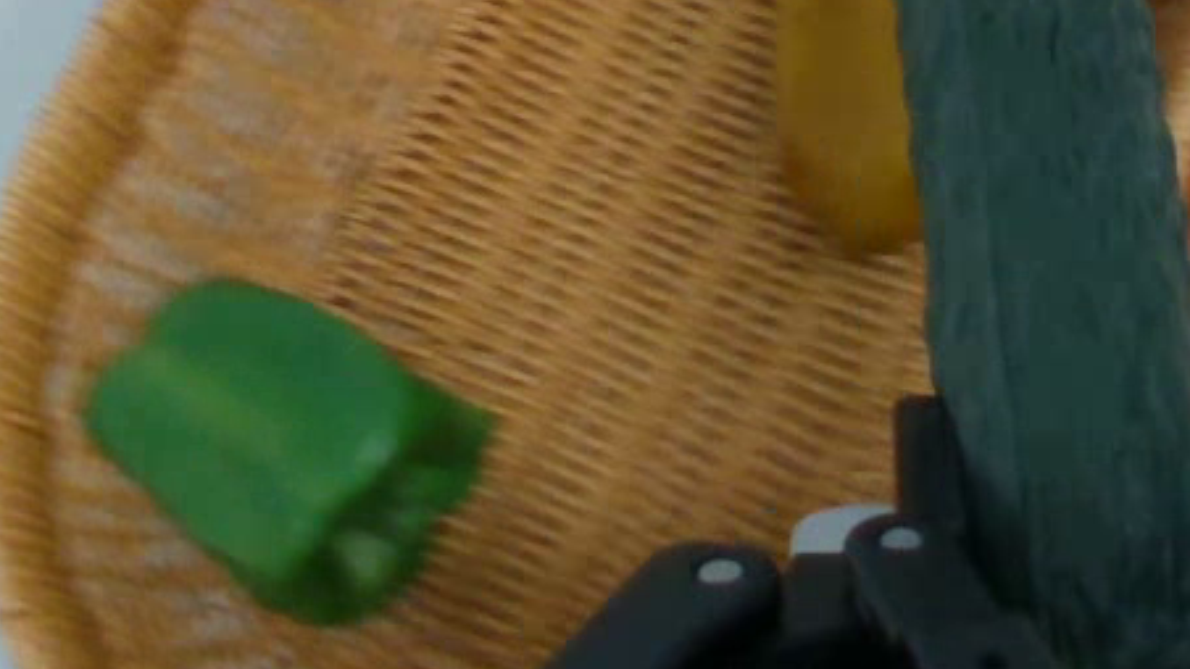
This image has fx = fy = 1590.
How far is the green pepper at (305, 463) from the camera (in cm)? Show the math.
Actual span ≈ 8.4 cm
Edges: (129, 347), (430, 546)
Span in the image = √((430 - 129)² + (546 - 347)²) = 361 px
Depth = focal length × actual span / span in the image = 1590 × 8.4 / 361 = 37.0 cm
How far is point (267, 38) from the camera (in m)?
0.429
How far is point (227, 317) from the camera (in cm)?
37.3
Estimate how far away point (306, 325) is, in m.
0.368
